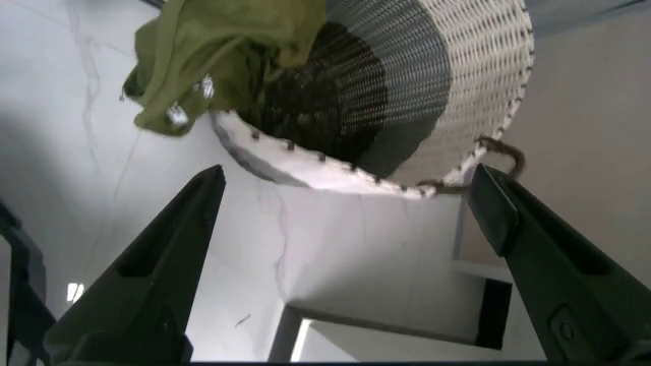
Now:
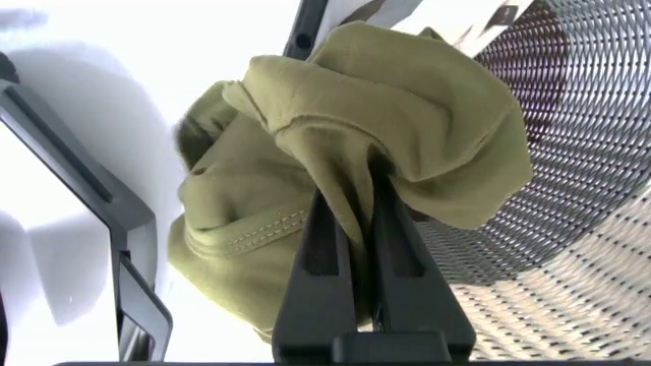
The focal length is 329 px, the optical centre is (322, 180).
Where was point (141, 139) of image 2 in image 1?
[62, 136]
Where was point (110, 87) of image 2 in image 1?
[34, 91]
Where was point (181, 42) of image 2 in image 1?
[104, 60]
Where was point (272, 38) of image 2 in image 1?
hidden
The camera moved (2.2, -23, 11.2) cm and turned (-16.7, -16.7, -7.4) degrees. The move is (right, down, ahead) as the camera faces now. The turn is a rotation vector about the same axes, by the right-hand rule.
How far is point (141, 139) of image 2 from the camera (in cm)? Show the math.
Same point in image 1: (62, 136)
Lens distortion: small
Without the rotation = (62, 136) rotated by (16.7, 16.7, 7.4) degrees = (189, 21)
Parallax in y = 21 - 139 = -118 px
Pixels from centre = 21 - 180 = -159 px
Depth = (focal length × move down - pixels from centre × move ahead) / parallax = (329 × (-23) - (-159) × 11.2) / (-118) = (-7567 - (-1780.8)) / (-118) = -5786.2 / (-118) = 49.0 cm
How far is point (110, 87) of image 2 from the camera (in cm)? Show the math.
Same point in image 1: (34, 91)
Lens distortion: small
Without the rotation = (34, 91) rotated by (16.7, 16.7, 7.4) degrees = (165, -26)
Parallax in y = -26 - 87 = -113 px
Pixels from centre = -26 - 180 = -206 px
Depth = (focal length × move down - pixels from centre × move ahead) / parallax = (329 × (-23) - (-206) × 11.2) / (-113) = (-7567 - (-2307.2)) / (-113) = -5259.8 / (-113) = 46.5 cm
